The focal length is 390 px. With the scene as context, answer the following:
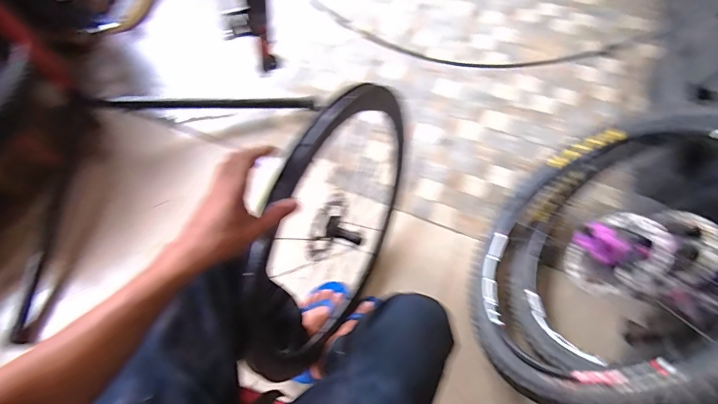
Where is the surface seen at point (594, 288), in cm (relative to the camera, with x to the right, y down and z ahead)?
(50.7, 18.7, 84.2)

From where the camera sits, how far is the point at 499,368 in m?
0.817

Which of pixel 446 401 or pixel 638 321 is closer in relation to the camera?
pixel 446 401

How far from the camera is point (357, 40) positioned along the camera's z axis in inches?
56.02

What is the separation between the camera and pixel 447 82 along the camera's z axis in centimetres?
135.1

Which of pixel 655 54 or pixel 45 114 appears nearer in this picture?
pixel 45 114

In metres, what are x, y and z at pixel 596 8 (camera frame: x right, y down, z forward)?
(0.897, -0.730, 1.470)

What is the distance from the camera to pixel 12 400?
1.141 feet

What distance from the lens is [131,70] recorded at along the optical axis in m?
1.279

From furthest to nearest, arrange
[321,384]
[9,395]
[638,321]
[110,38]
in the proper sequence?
[110,38] → [638,321] → [321,384] → [9,395]

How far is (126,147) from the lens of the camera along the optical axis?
1.228m

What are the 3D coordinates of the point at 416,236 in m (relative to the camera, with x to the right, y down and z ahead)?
(0.171, 0.102, 1.151)

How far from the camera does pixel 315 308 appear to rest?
102.6 centimetres

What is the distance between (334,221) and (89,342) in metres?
0.525

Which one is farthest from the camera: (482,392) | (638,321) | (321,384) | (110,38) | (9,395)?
(110,38)

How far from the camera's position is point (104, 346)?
1.262 ft

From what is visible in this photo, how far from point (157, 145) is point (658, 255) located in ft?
4.486

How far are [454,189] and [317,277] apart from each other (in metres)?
0.602

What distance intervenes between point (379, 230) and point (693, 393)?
0.688 m

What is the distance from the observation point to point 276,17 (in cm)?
126.1

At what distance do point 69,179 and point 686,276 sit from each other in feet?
5.280

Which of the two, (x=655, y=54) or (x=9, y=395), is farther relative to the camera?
(x=655, y=54)

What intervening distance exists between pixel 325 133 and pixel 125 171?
3.103 feet
